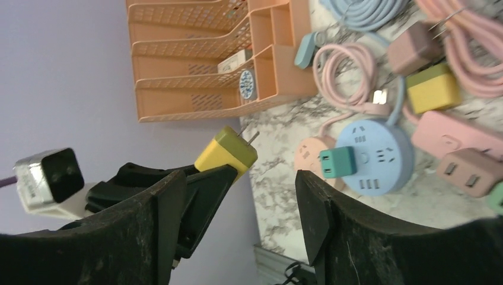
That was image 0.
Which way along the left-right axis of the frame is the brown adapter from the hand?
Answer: right
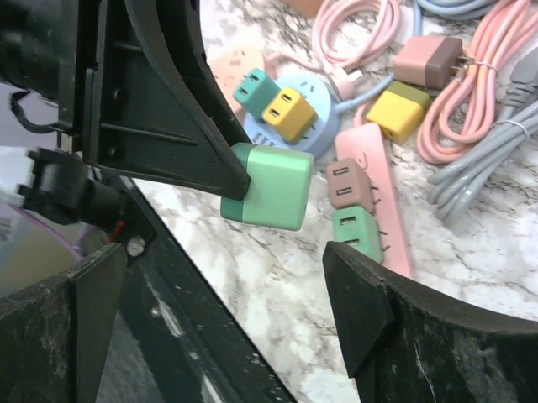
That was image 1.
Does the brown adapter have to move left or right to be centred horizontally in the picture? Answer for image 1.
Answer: left
